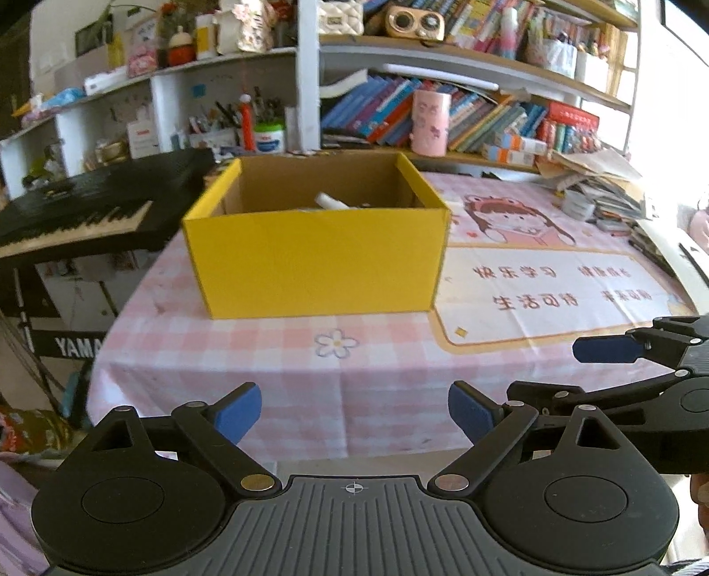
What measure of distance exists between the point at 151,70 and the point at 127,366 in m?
0.784

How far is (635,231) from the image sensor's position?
561 millimetres

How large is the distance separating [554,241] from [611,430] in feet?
1.763

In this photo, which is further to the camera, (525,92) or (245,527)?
(525,92)

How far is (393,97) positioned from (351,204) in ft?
1.464

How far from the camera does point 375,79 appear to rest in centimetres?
67.4

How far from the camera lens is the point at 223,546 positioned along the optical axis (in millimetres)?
41

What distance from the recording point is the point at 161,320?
12.71 inches

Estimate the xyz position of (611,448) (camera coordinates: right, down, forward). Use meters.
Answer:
(0.068, 0.038, 0.062)

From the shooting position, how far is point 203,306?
342 millimetres

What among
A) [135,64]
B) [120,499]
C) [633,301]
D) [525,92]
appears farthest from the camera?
[525,92]

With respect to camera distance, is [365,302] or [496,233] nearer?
[365,302]

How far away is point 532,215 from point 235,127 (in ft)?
2.604

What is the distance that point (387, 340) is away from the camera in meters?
0.314

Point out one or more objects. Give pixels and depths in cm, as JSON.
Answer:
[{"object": "bench", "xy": [376, 367], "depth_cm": 28.9}]

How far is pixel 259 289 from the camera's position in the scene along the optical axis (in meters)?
0.308

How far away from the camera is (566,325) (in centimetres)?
33.4

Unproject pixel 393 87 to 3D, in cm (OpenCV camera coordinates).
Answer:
(9.2, -53.7, 68.6)
